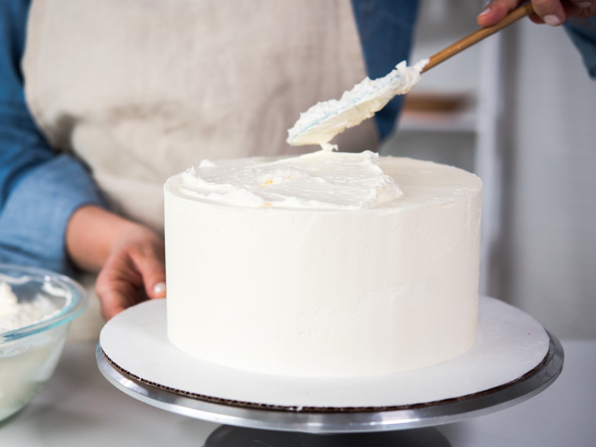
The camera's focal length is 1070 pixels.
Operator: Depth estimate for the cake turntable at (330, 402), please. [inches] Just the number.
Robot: 25.1
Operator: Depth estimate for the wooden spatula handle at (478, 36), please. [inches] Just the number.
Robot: 30.2
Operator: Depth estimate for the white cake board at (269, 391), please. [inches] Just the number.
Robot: 25.8
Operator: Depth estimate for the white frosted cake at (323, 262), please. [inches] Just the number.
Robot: 26.4
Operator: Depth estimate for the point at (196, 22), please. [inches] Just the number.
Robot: 40.5
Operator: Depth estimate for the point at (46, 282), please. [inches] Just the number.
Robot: 34.8
